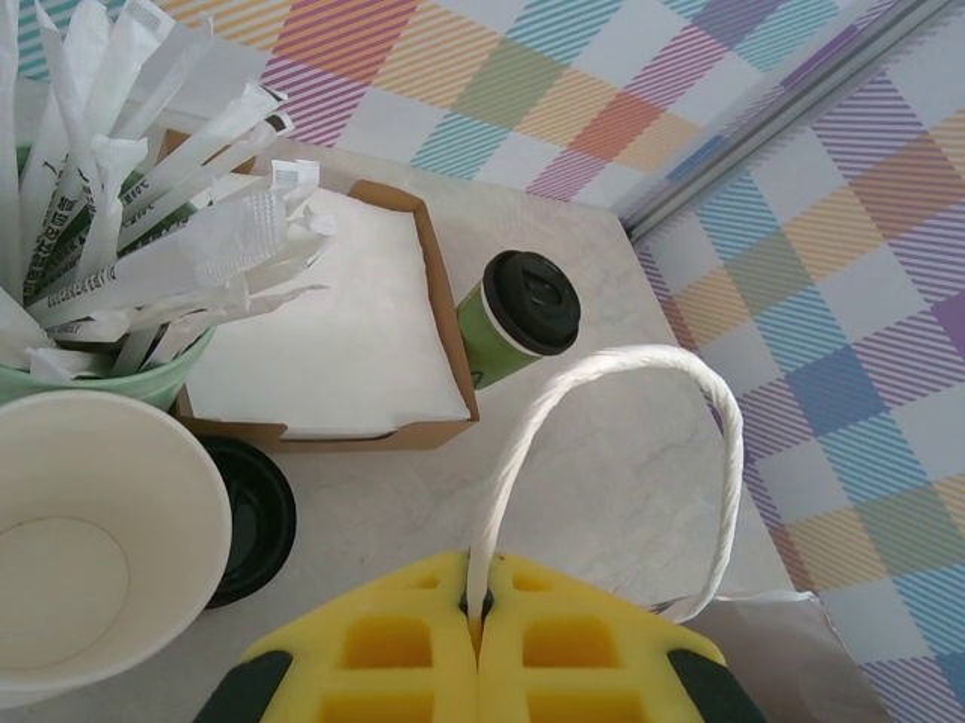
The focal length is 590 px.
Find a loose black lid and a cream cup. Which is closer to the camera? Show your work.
Loose black lid: pixel (257, 520), depth ≈ 34.4 cm
Cream cup: pixel (91, 558), depth ≈ 26.0 cm
Compare the depths: 26.0 < 34.4
Closer to the camera: cream cup
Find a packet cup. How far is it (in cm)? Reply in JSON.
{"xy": [91, 377], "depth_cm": 19.9}
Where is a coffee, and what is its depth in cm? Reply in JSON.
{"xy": [528, 302], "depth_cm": 42.4}
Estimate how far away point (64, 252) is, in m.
0.25
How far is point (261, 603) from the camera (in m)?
0.34
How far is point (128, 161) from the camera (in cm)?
16.4
